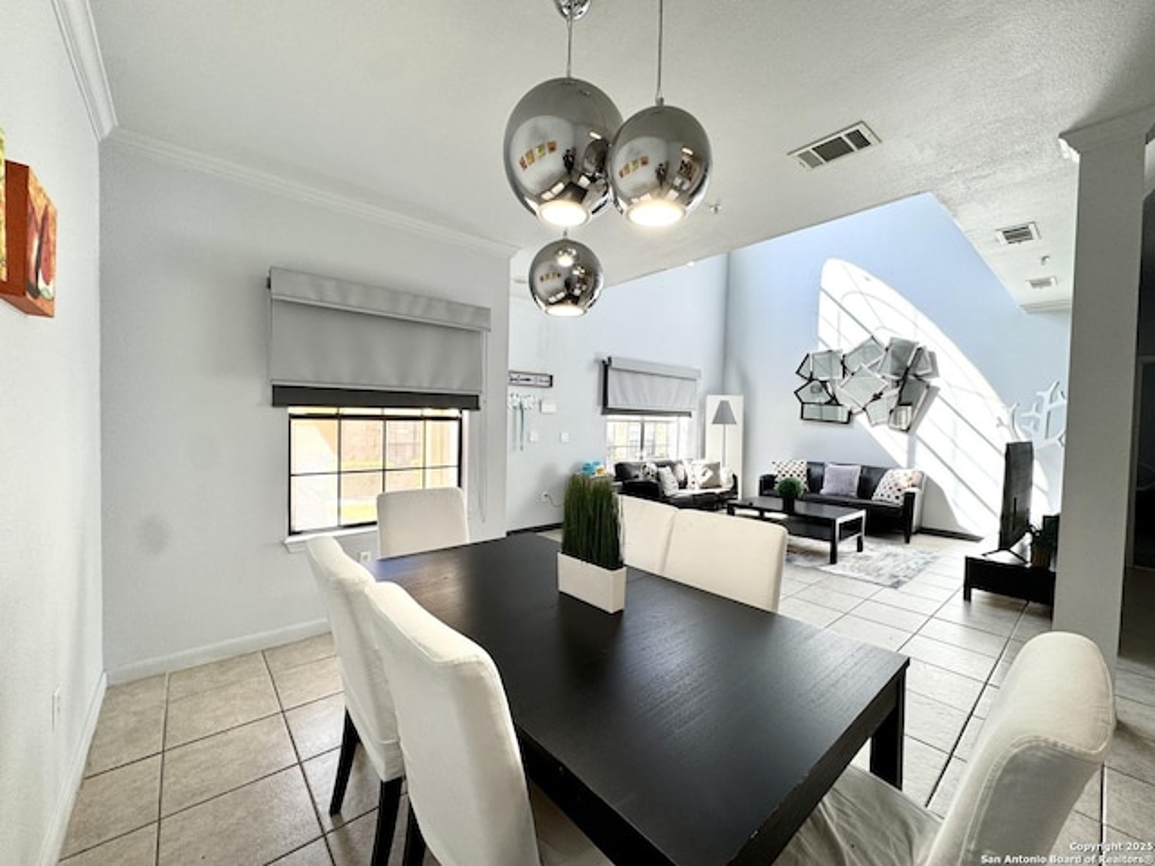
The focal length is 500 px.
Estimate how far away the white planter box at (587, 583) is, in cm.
160.1
